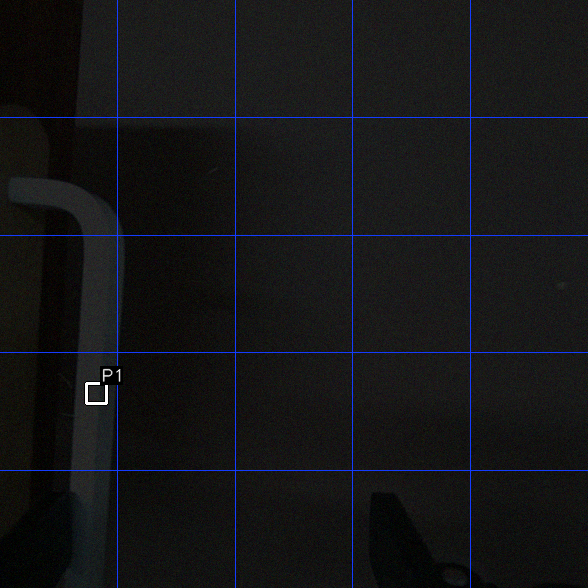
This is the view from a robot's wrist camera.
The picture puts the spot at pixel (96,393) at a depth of six inches.
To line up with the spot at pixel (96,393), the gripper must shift left.
